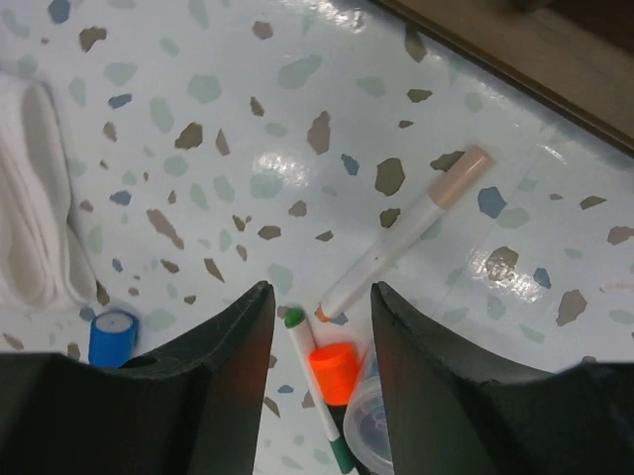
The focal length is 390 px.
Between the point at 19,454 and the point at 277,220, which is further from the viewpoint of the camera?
the point at 277,220

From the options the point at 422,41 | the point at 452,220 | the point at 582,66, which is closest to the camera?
the point at 582,66

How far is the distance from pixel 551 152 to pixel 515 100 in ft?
0.093

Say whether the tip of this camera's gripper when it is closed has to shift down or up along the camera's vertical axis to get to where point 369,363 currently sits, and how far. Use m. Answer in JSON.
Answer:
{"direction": "down", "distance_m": 0.050}

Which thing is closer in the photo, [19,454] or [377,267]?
[19,454]

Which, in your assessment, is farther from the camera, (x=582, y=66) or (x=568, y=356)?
(x=568, y=356)

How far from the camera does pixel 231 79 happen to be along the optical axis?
196 millimetres

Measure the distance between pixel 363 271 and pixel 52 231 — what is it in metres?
0.191

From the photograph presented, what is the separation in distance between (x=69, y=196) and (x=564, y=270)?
0.938 ft

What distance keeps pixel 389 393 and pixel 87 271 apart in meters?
0.237

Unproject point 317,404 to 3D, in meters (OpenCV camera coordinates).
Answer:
(-0.005, 0.106, 0.257)

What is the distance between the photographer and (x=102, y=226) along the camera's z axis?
0.825 ft

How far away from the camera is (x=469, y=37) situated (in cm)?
12.7

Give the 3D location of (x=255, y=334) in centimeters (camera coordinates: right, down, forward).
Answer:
(-2.0, 2.6, 11.2)

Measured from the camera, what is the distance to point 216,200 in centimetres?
22.3

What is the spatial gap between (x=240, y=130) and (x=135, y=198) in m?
0.085

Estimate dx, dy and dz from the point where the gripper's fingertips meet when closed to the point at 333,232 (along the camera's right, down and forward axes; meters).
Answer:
(0.006, -0.024, 0.062)

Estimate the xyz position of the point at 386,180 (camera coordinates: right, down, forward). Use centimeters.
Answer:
(3.1, -3.1, 19.4)

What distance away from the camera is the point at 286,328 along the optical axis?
242mm

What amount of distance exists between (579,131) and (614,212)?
0.135 feet

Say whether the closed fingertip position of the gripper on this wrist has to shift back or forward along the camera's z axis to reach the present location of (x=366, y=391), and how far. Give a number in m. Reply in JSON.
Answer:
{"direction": "forward", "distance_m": 0.033}

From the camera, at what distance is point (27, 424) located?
0.033m

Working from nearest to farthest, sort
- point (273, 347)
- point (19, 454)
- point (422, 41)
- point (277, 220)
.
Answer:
point (19, 454)
point (422, 41)
point (277, 220)
point (273, 347)

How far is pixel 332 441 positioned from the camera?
258mm

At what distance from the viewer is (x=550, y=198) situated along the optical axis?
0.584 ft

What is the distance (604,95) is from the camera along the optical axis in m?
0.122

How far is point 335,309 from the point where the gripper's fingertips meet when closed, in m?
0.079
